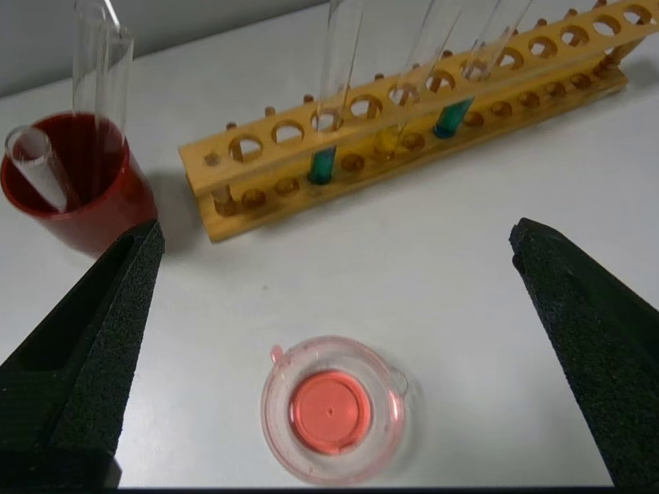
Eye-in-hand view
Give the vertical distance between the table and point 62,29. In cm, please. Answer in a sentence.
Its height is 4.4 centimeters.

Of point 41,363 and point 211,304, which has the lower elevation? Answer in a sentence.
It's point 211,304.

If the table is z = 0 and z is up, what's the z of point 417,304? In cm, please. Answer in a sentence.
It's 0.0 centimeters up.

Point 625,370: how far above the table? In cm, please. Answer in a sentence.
Its height is 25.3 centimeters.

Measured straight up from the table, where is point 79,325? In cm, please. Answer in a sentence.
Its height is 25.2 centimeters.

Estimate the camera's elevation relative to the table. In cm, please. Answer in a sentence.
The camera is at 33.4 centimeters.

